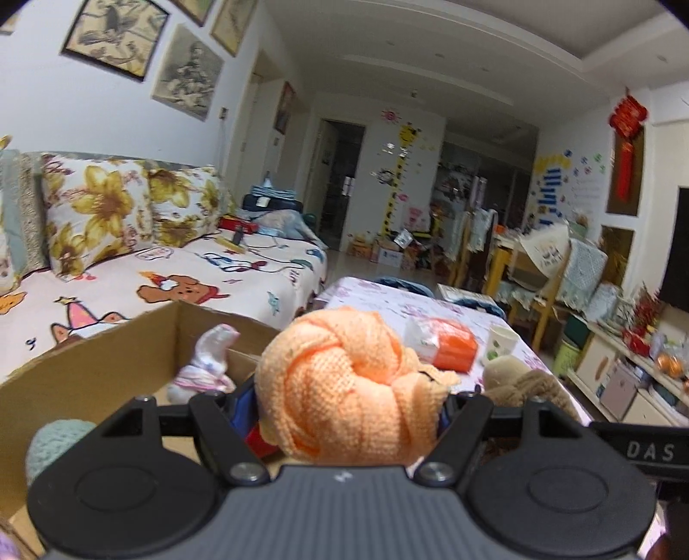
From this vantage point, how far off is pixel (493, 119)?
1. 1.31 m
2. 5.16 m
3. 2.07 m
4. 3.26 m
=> 4
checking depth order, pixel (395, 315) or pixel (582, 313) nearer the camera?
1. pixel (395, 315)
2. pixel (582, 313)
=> 1
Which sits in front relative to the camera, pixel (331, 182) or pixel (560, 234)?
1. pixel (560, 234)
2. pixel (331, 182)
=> 1
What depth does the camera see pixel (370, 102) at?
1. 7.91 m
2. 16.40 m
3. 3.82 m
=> 3
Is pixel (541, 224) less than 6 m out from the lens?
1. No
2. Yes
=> 2
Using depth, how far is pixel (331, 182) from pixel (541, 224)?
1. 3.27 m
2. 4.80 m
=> 1
